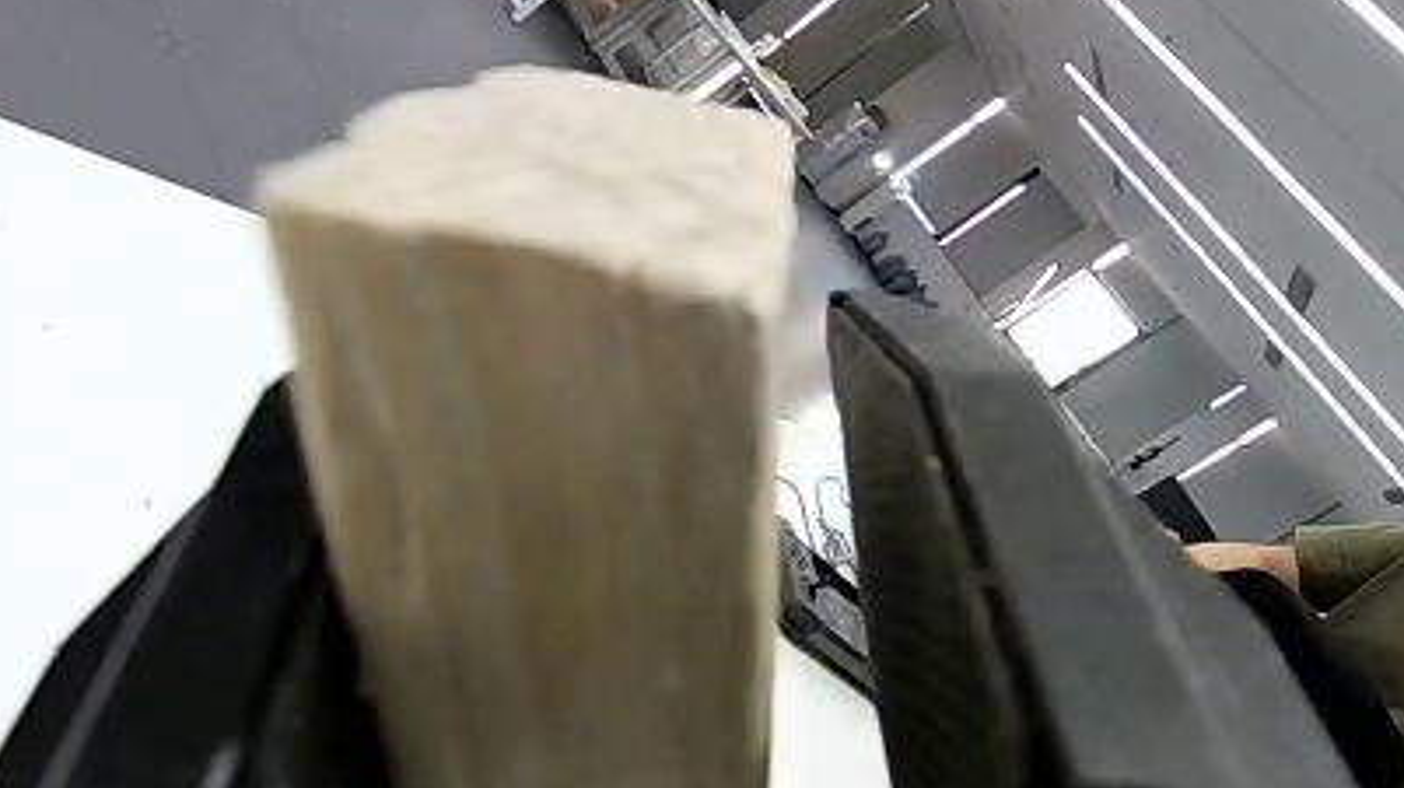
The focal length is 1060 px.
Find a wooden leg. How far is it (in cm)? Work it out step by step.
Pixel: (558, 523)
Opposite edges: (341, 584), (772, 584)
Apparent size = 772 - 341 = 431 px
Real size ≈ 2.5 cm
Depth = focal length · real size / apparent size = 1060 · 2.5 / 431 = 6.1 cm
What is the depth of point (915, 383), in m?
0.074
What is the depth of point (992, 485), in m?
0.066
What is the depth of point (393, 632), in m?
0.063
